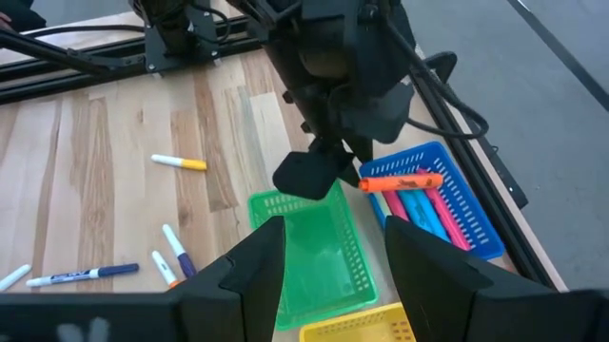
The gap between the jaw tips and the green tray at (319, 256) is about 11.7 inches.
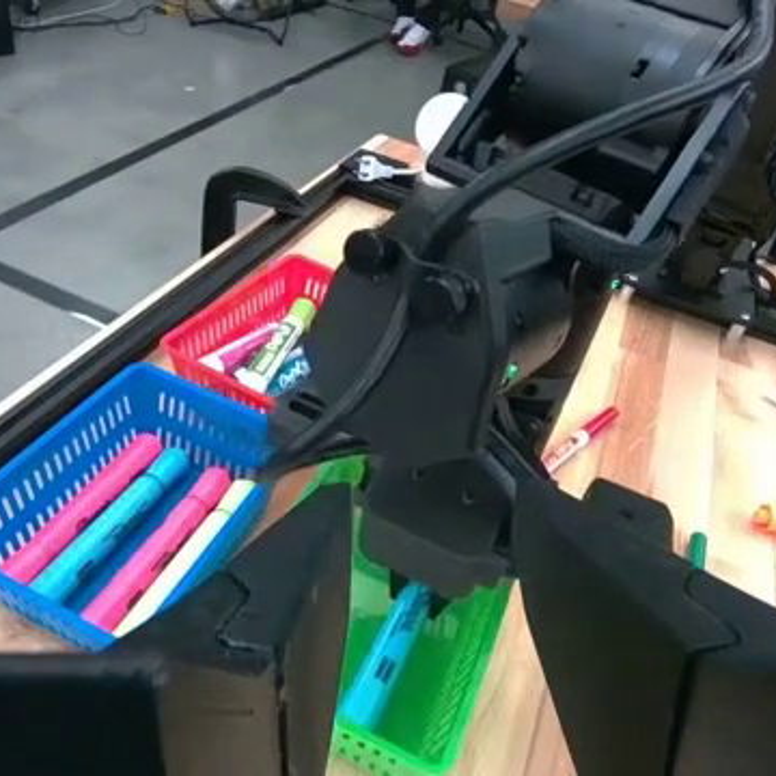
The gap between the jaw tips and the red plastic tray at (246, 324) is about 16.3 inches.
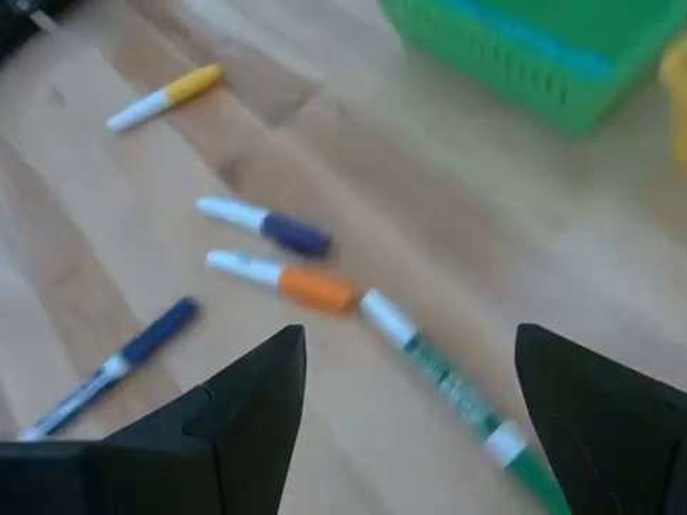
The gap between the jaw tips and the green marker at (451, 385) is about 3.4 inches.
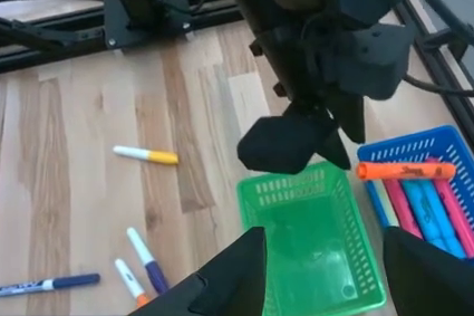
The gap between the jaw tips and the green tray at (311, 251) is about 11.7 inches.
